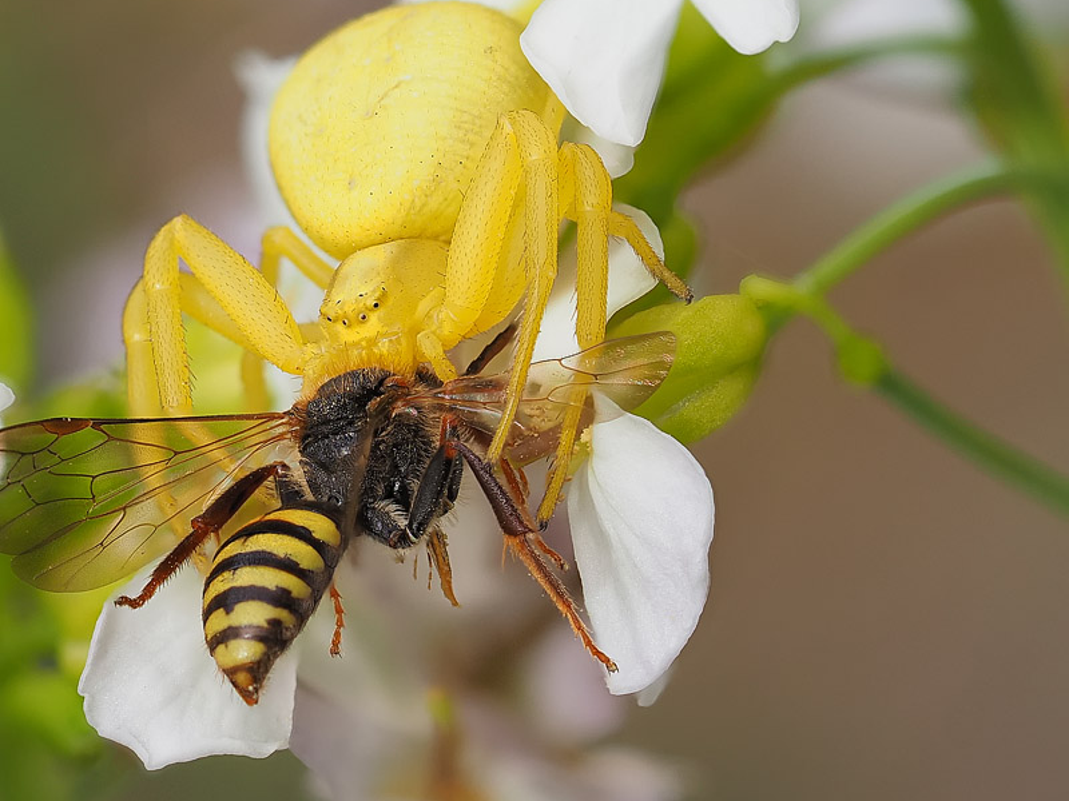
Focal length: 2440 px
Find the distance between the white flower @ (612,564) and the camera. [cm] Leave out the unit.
4.6

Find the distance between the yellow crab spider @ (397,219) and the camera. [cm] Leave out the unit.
5.0

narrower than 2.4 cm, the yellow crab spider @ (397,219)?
yep

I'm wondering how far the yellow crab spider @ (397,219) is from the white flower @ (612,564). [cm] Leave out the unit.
0.9

